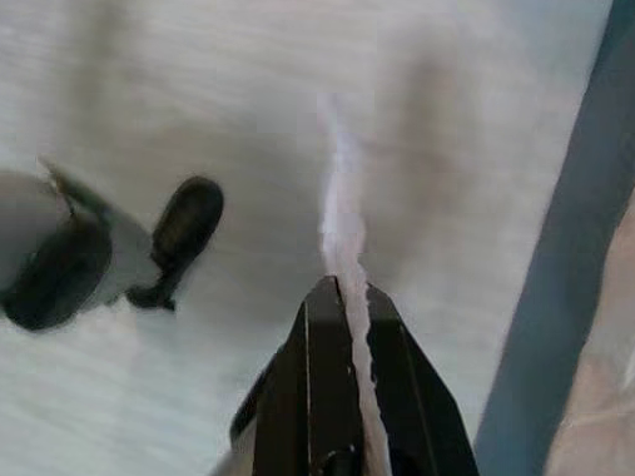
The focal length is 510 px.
<question>Compared to the spot at (55, 224), how much farther from the lens is the spot at (162, 466)?
[A] 13.8 cm [B] 38.5 cm [C] 23.0 cm</question>
<answer>B</answer>
<question>what depth is the spot at (393, 276) at
[A] 39.9 cm [B] 25.5 cm [C] 62.6 cm</question>
<answer>C</answer>
<question>What's the camera's distance to the spot at (67, 370)?
[A] 188.5 cm [B] 68.2 cm [C] 113.4 cm</question>
<answer>B</answer>
<question>Give the depth of the spot at (475, 78) relative to the camera.
[A] 59.7 cm [B] 143.2 cm [C] 92.5 cm</question>
<answer>A</answer>
